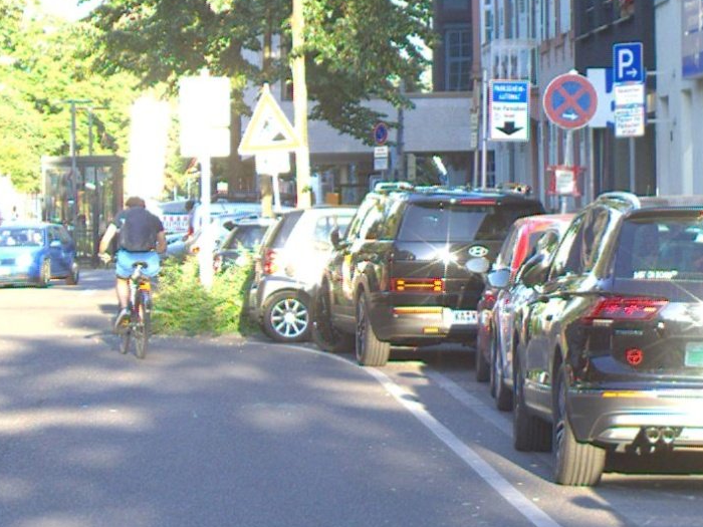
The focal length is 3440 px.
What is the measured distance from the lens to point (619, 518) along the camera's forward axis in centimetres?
1757

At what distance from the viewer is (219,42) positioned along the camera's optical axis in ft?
175

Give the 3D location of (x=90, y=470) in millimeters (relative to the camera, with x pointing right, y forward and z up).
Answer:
(-1519, 20045, -1201)

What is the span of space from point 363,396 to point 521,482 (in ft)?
28.2

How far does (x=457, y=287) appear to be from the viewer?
31.9 metres

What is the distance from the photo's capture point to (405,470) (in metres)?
20.2

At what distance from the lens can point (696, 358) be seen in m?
18.7

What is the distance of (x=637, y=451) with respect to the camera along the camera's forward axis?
1918 centimetres

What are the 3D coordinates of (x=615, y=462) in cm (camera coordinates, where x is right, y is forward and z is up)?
(146, 1919, -109)

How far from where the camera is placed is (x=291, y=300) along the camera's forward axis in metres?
39.0

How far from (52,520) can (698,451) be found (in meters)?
3.89

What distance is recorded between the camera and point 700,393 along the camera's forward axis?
18632 millimetres

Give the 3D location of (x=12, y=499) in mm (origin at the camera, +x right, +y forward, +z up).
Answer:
(-1803, 18256, -1247)

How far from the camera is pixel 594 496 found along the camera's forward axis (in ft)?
61.9

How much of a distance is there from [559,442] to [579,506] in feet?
11.9
